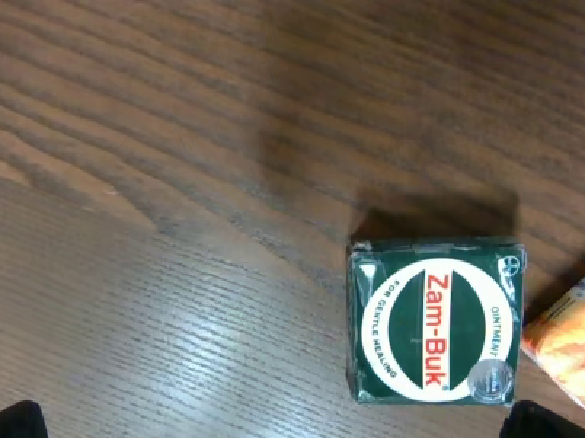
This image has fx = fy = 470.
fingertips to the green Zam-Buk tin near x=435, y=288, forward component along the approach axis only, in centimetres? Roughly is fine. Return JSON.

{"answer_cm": 8}

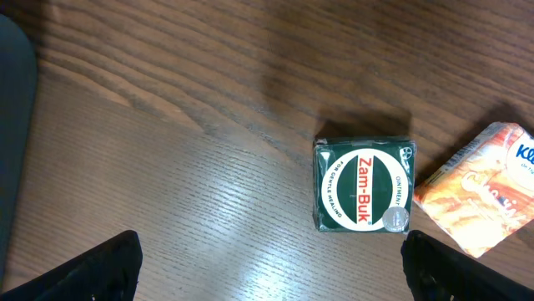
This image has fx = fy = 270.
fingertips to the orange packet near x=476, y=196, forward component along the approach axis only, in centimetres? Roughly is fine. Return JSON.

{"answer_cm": 7}

